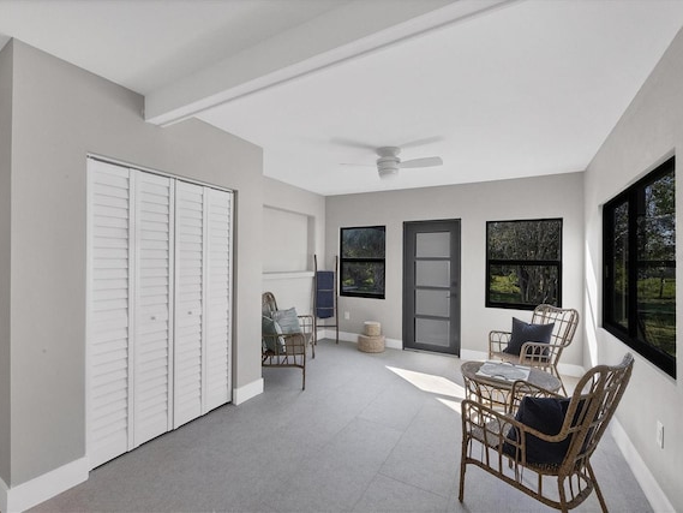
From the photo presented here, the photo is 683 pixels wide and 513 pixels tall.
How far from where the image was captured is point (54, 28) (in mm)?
1749

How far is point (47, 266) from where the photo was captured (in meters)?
1.98

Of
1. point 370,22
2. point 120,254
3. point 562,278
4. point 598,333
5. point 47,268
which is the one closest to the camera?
point 370,22

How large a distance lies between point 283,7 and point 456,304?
452 cm

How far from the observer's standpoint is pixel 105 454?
2.31 meters

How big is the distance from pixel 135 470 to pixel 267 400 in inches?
51.5

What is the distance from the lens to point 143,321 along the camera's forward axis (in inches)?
99.7

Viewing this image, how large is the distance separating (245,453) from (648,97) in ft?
11.5

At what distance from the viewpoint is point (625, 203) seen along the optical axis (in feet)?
9.85

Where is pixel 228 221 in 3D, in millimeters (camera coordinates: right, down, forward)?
(-1062, -327, 3264)

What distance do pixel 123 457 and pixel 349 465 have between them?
158 centimetres

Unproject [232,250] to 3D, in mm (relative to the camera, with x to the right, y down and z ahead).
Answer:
(-1044, -58, 3318)

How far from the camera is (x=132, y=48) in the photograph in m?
1.93

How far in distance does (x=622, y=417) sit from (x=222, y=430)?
10.3ft

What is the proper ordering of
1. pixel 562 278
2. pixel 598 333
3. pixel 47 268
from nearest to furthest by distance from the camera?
pixel 47 268
pixel 598 333
pixel 562 278

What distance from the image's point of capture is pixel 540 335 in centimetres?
372

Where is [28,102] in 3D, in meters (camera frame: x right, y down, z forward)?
(-1.75, -0.86, 1.90)

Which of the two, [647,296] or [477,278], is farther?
[477,278]

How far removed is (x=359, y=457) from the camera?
2511mm

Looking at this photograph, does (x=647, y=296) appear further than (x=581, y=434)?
Yes

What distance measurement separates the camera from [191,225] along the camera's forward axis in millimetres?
2891

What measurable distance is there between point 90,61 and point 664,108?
3.28m
